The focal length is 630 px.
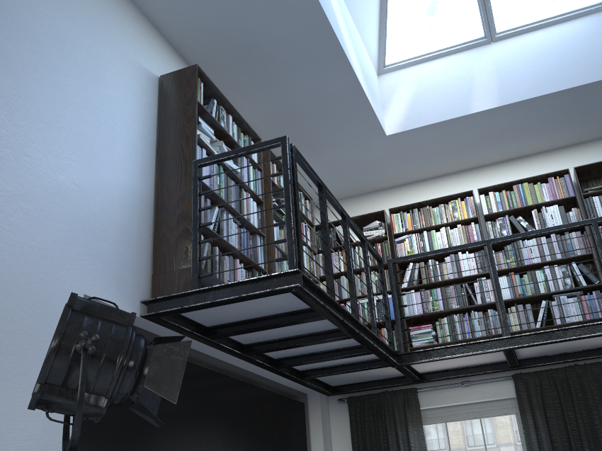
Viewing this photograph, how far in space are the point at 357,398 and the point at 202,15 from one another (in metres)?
3.71

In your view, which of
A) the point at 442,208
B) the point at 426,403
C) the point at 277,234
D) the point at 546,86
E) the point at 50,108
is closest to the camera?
the point at 50,108

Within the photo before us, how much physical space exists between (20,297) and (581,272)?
4677 mm

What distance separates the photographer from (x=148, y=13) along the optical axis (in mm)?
4270

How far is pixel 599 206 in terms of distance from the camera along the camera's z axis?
18.6 feet

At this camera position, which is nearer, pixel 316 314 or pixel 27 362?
pixel 27 362

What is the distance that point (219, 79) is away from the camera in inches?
195

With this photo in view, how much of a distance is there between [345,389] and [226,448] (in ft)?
6.59

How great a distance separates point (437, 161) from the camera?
250 inches

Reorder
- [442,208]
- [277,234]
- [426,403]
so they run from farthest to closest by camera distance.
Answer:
[442,208], [426,403], [277,234]

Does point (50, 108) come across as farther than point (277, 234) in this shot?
No

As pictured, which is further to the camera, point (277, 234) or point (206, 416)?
point (277, 234)

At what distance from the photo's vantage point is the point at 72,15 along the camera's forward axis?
11.4ft

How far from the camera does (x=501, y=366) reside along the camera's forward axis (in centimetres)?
566

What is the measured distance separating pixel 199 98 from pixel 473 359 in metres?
3.23

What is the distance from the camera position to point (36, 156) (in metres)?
2.97

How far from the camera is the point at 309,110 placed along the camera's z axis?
540cm

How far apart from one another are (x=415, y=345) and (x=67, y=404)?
4.26 metres

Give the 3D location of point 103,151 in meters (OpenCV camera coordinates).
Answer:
(-1.09, -0.41, 3.49)

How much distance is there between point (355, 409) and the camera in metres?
5.94

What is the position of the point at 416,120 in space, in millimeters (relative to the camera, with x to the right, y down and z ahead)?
(1075, -980, 5789)

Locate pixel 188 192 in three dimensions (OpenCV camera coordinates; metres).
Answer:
(-0.68, -0.20, 3.81)

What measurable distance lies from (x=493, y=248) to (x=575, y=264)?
0.76m
